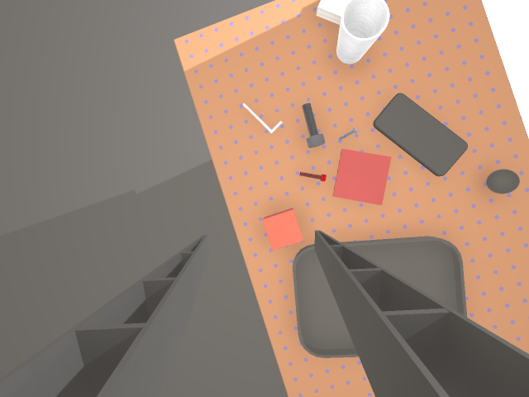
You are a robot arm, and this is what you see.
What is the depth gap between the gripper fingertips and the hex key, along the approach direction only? 12.7 inches
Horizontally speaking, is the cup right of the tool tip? yes
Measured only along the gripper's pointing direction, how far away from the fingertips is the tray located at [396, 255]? 9.6 inches
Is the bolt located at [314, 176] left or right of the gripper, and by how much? right 3.8 inches
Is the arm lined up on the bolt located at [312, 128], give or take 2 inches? no
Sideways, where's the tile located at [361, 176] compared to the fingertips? right 7.0 inches
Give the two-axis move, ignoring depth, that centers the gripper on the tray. right 9.3 inches and down 5.3 inches
